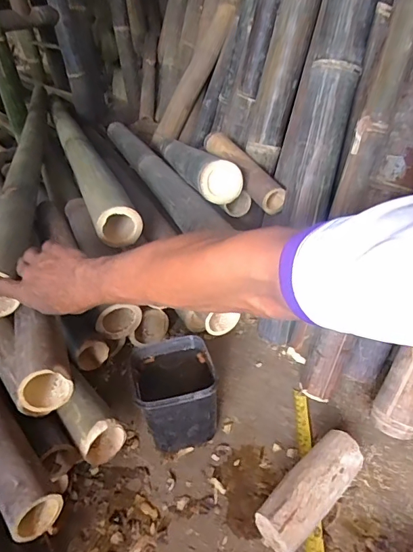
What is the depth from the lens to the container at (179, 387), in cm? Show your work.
Edges: (174, 337), (174, 453)
Actual span across the view ≈ 16.7 cm
Span in the image = 453 - 337 = 116 px
Focal length ≈ 430 px
Distance = focal length × actual span / span in the image = 430 × 16.7 / 116 = 61.9 cm
